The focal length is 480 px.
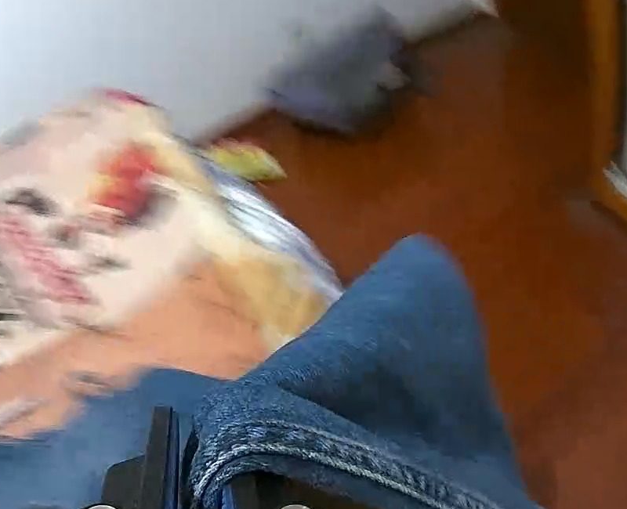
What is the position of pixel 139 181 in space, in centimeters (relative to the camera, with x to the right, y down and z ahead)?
(-21.7, -9.7, 58.3)

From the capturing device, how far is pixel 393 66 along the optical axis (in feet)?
4.66

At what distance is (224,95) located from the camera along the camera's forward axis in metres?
1.52

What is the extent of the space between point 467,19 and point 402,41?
1.452 feet

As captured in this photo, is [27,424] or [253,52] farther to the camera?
[253,52]

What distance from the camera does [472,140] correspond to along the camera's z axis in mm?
1305

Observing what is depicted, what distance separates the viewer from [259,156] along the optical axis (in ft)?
4.81

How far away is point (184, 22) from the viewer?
51.91 inches

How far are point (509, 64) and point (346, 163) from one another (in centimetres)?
78.9

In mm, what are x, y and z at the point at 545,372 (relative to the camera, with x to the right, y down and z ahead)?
(437, 196, 799)

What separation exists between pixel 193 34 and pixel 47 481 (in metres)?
1.40

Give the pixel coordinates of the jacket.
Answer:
(358, 397)

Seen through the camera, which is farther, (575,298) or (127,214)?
(575,298)

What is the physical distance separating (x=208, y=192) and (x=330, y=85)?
2.838 feet

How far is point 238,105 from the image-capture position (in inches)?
61.71

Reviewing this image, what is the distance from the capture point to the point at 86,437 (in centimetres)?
24.8

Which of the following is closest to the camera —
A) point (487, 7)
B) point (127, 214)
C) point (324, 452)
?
point (324, 452)

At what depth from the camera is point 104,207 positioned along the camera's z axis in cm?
56.1
